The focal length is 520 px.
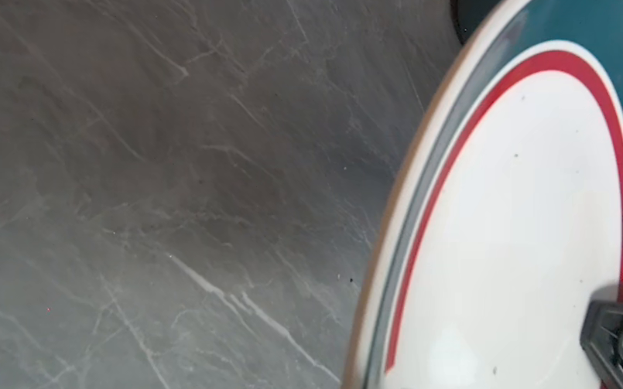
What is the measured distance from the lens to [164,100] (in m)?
0.207

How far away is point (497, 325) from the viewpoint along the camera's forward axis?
146mm

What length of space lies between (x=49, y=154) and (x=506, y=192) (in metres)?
0.145

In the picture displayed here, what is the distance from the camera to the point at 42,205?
0.593 feet

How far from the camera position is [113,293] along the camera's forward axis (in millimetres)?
198

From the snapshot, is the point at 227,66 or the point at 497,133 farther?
the point at 227,66

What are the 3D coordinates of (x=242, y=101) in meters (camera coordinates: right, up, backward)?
(-0.030, 0.039, -0.231)

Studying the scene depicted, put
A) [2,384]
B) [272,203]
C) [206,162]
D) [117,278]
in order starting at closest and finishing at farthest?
[2,384] → [117,278] → [206,162] → [272,203]

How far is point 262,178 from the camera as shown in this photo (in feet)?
0.786

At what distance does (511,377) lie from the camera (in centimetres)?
15.4

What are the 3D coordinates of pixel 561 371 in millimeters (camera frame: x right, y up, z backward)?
(84, -55, -173)

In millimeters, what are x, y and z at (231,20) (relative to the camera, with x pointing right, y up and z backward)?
(-34, 72, -225)

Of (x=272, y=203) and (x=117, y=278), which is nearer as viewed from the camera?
(x=117, y=278)

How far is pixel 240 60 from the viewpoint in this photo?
0.229m

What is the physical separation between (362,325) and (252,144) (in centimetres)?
16.2

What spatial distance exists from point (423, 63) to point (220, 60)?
15.2 centimetres

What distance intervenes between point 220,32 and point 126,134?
0.057 meters

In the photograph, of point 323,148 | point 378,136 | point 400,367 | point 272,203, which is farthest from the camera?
point 378,136

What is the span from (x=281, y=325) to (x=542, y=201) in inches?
5.50

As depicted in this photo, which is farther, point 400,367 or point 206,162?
point 206,162

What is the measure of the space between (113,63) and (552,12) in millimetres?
150

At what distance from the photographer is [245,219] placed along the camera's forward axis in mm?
234

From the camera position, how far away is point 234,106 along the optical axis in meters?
0.228
